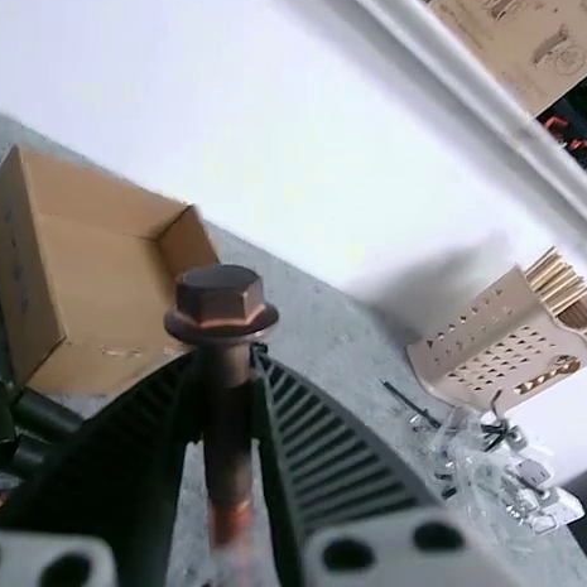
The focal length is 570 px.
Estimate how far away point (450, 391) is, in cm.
64.5
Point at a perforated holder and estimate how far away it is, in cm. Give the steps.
Pixel: (505, 343)
Endpoints: (443, 398), (552, 316)
Span in pixels = √((552 - 443)² + (398 - 316)²) = 136 px
Real span ≈ 15.0 cm
Depth = focal length · real span / span in pixels = 570 · 15.0 / 136 = 62.9 cm
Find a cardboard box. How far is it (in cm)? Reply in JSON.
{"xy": [94, 249], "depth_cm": 42.0}
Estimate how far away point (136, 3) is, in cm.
42.8
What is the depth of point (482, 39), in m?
0.527
